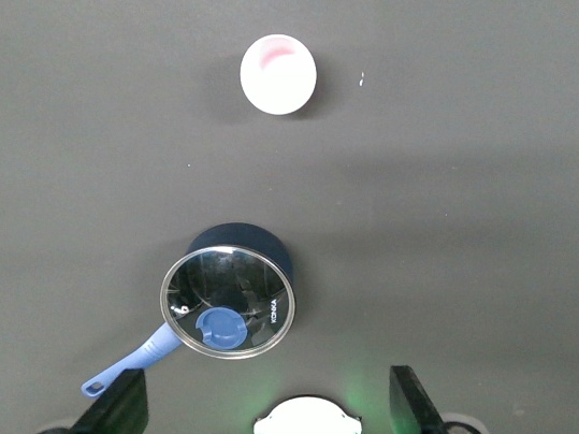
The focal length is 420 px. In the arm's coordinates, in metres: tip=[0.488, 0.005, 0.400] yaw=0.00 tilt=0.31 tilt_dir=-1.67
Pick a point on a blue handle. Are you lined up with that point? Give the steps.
Blue handle: pixel (164, 340)
Spot straight below the gripper: (296, 163)
Error right in the picture: about -0.177 m
Error up in the picture: about -0.215 m
Picture right, in the arm's axes = (cos(yaw), sin(yaw)) = (cos(0.00), sin(0.00)) = (1.000, 0.000)
Picture up, in the arm's axes = (-sin(yaw), cos(yaw)) = (0.000, 1.000)
Move = error right * picture right + error up * picture up = -0.177 * (1.000, 0.000) + (-0.215) * (0.000, 1.000) = (-0.177, -0.215) m
Goal = tip + move = (0.488, 0.005) + (-0.177, -0.215) = (0.311, -0.210) m
Length of the move = sqrt((-0.177)^2 + (-0.215)^2) = 0.278 m
Lined up (within 0.02 m)? 0.278 >= 0.02, so no
